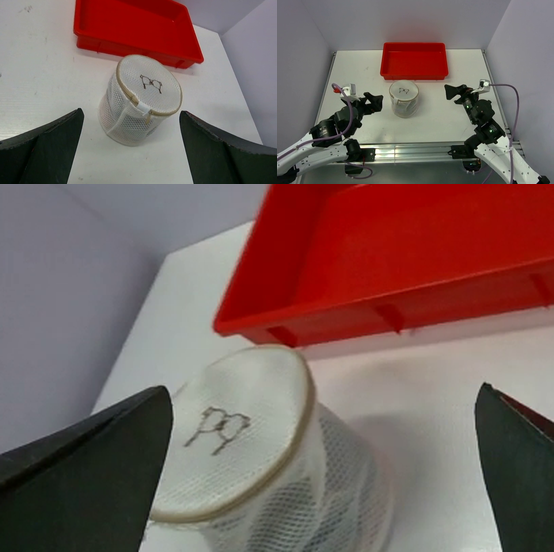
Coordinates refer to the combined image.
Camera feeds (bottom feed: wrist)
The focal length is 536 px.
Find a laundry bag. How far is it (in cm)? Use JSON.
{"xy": [275, 487], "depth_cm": 34.9}
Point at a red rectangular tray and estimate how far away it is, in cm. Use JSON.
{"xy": [465, 217], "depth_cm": 57.0}
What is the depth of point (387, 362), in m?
0.527
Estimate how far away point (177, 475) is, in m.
0.382
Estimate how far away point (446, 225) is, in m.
0.580
